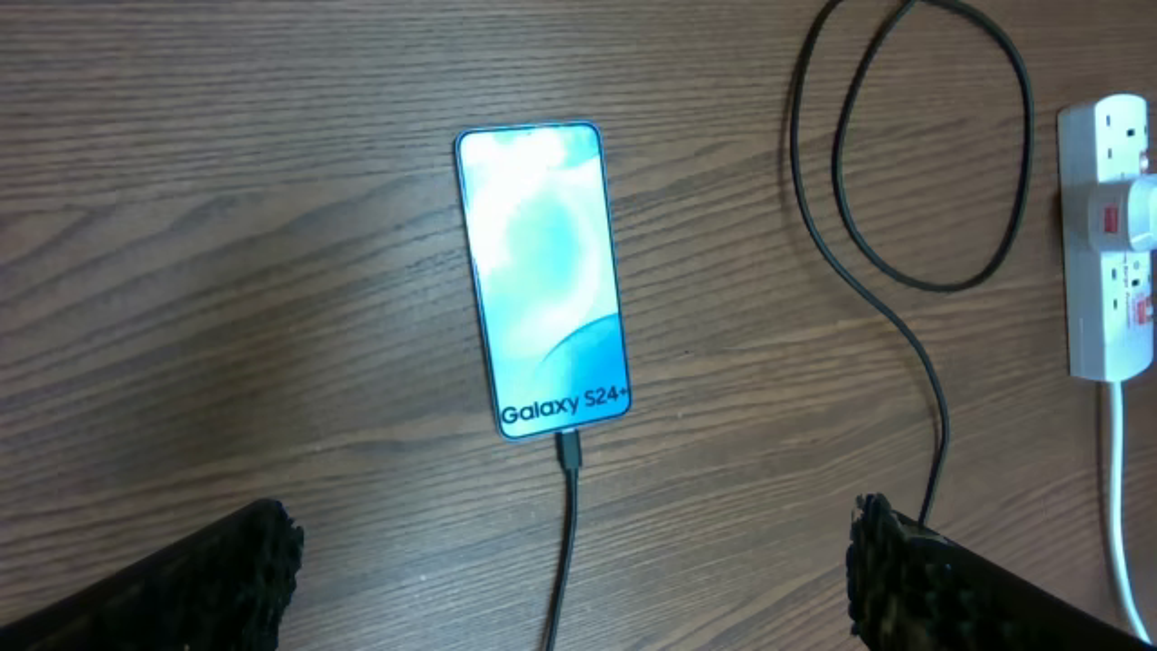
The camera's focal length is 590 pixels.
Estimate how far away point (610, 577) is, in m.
0.342
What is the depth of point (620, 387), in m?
0.323
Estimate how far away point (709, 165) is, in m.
0.338
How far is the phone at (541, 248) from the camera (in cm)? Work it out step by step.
Actual size ≈ 15.7 cm
Edges: (525, 126), (566, 427)
Size in pixels = √((566 − 525)² + (427 − 126)²) = 304 px
Distance from the camera = focal length × actual size / size in pixels = 590 × 15.7 / 304 = 30.5 cm
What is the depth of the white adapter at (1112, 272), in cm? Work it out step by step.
Actual size ≈ 20.5 cm
Edges: (1104, 99), (1118, 380)
Size in pixels = √((1118 − 1104)² + (380 − 99)²) = 281 px
Distance from the camera = focal length × actual size / size in pixels = 590 × 20.5 / 281 = 43.0 cm
